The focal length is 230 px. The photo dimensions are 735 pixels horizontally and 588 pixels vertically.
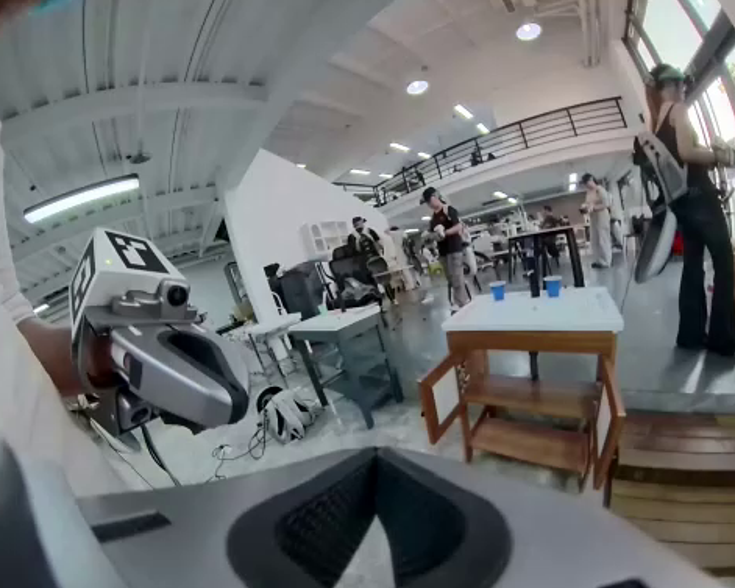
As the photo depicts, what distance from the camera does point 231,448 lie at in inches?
60.77

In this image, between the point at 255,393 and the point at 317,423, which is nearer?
the point at 317,423

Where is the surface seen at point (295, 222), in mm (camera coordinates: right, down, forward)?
(-1239, -1258, 4009)

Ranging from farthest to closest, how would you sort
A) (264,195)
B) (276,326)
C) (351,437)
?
1. (264,195)
2. (276,326)
3. (351,437)

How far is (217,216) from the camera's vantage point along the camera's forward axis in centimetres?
354.4

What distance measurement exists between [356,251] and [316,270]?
1.989ft

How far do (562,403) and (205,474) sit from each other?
228.2 cm

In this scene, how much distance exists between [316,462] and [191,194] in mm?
3934

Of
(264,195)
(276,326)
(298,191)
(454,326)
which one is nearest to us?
(454,326)

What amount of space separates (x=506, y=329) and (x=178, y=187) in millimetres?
3874

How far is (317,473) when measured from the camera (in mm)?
70

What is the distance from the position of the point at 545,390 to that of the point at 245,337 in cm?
311.3

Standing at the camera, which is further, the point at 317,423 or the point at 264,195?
the point at 264,195

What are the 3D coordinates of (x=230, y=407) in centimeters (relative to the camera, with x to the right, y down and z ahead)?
(-7.3, 5.8, 10.5)

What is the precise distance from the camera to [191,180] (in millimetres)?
2612

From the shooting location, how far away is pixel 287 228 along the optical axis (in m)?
3.809

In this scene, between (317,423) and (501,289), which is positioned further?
(317,423)

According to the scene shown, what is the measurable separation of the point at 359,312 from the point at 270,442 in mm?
1236

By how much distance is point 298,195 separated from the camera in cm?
419.9

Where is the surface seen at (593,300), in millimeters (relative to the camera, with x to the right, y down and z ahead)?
(826, -7, 655)

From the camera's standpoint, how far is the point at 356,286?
9.872 feet

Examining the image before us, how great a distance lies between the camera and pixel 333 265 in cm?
324.1

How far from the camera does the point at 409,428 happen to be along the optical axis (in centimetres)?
137.0
